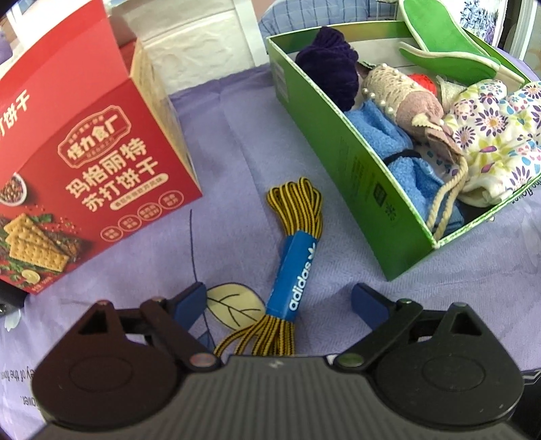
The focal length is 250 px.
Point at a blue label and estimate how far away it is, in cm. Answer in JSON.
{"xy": [290, 284], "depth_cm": 13.9}
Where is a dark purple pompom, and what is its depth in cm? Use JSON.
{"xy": [329, 60], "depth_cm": 15.5}
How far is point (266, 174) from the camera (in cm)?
18.9
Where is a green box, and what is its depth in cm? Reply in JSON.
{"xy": [399, 237], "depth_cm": 11.6}
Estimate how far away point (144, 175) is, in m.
0.145
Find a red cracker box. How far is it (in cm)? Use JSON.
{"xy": [93, 143], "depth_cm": 10.8}
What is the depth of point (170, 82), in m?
0.213
